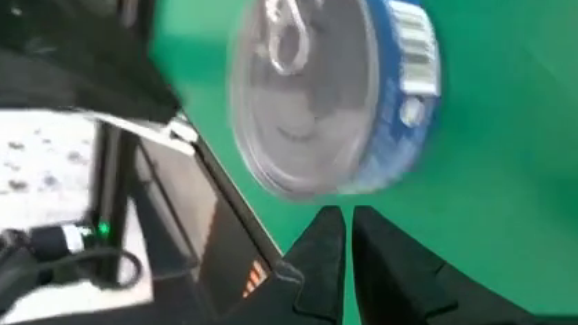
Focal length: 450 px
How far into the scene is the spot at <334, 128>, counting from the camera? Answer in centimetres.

13.8 centimeters.

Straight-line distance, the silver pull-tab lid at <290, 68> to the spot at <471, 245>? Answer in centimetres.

8.4 centimeters.

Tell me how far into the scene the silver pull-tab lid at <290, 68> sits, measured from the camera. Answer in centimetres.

15.3 centimeters.

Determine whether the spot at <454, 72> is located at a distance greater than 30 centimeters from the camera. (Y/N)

N.

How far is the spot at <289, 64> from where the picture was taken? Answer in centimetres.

15.3 centimeters.

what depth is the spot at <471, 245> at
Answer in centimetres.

14.3 centimeters.

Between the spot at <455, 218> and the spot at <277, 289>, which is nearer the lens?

The spot at <277, 289>.

